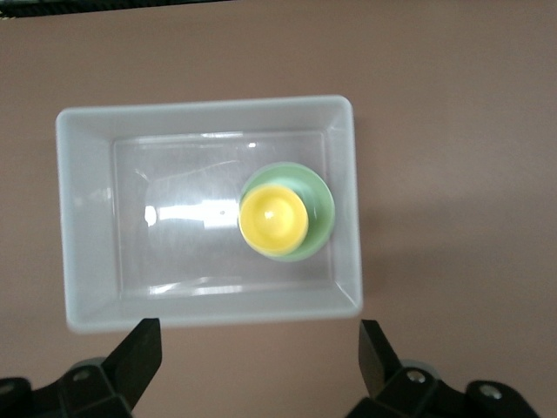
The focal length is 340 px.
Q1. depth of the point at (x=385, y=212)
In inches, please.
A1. 18.5 inches

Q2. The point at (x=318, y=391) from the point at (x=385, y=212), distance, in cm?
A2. 26.5 centimetres

